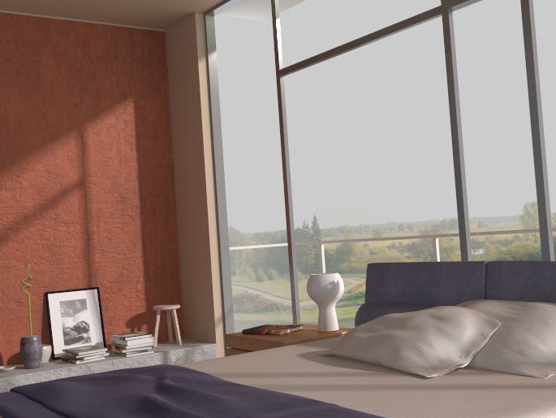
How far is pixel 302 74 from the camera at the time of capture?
23273 mm

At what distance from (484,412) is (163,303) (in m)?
4.69

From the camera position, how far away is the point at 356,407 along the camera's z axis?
7.69ft

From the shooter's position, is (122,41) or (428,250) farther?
(428,250)

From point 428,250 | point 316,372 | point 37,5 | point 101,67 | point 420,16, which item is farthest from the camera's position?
point 428,250

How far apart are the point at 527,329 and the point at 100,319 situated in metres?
4.16

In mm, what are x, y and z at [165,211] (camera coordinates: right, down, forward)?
(-1042, 19, 6634)

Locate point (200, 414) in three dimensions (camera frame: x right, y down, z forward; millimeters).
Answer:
(-243, 645, 2264)

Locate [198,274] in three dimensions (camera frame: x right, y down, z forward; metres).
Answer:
(-0.71, 0.58, 6.40)

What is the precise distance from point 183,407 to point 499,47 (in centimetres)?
2248

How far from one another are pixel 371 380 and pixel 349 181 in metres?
20.4

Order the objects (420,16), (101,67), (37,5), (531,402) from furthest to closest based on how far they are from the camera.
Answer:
(101,67)
(37,5)
(420,16)
(531,402)

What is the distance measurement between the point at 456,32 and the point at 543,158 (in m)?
20.4

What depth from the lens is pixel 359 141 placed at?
908 inches

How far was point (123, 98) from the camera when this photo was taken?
255 inches

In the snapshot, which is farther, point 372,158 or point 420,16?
point 372,158

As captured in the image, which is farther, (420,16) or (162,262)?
(162,262)

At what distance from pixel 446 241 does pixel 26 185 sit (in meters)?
18.4

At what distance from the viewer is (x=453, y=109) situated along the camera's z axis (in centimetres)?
411

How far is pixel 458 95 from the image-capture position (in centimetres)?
411

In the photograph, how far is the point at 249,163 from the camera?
2330cm

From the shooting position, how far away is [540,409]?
86.1 inches

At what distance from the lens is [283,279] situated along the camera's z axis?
75.7 feet
